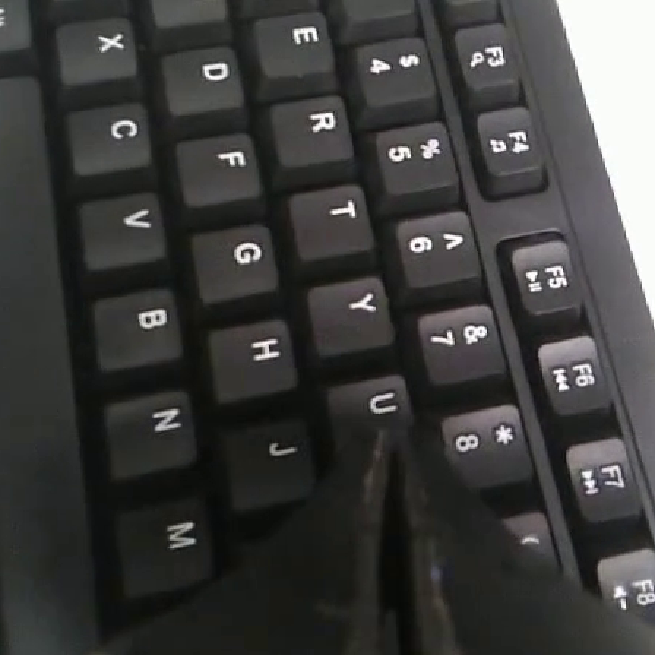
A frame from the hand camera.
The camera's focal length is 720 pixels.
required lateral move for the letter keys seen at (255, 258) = Left
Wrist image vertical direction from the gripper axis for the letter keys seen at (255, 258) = Up
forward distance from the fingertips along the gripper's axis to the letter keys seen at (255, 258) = 0.028m
